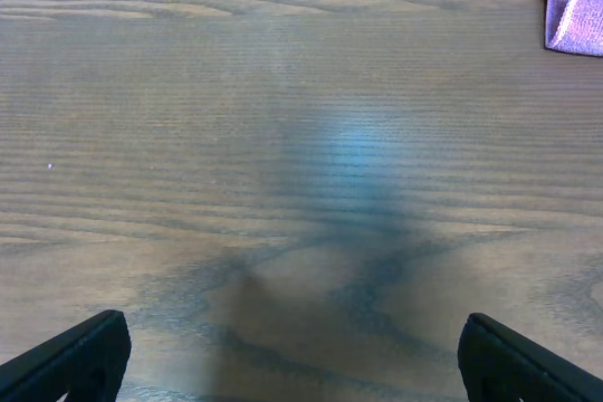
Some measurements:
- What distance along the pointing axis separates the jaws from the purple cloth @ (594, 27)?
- Approx. 7.8 in.
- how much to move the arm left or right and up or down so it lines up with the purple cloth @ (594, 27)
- Right 8.0 in, up 2.8 in.
